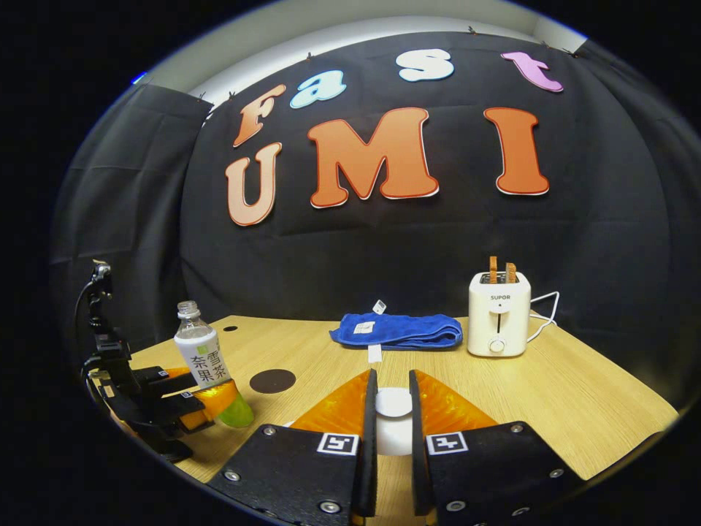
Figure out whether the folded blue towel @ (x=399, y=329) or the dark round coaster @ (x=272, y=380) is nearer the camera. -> It's the dark round coaster.
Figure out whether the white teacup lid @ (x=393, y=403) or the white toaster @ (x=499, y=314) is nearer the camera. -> It's the white teacup lid.
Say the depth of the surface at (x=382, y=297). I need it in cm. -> Looks like 64 cm.
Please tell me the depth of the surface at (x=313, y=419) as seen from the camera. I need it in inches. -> It's 3 in away.
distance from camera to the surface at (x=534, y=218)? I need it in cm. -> Roughly 43 cm from the viewpoint.
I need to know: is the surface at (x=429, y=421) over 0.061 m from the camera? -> yes
